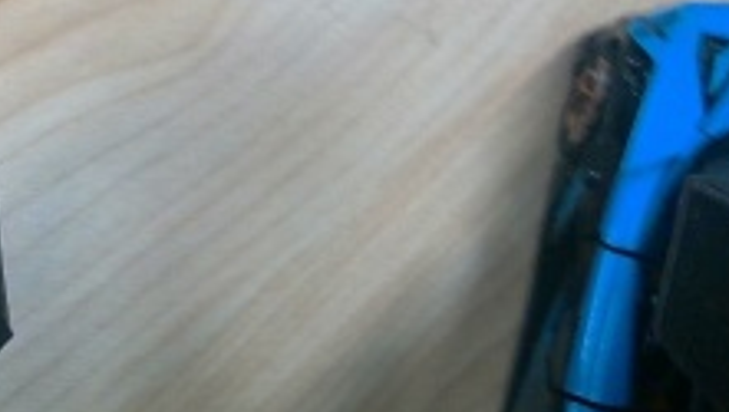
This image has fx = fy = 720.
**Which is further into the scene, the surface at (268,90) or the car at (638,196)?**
surface at (268,90)

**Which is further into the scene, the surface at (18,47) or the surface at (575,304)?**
surface at (18,47)

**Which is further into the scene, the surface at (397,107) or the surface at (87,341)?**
surface at (397,107)

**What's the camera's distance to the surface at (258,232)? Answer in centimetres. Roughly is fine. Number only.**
14

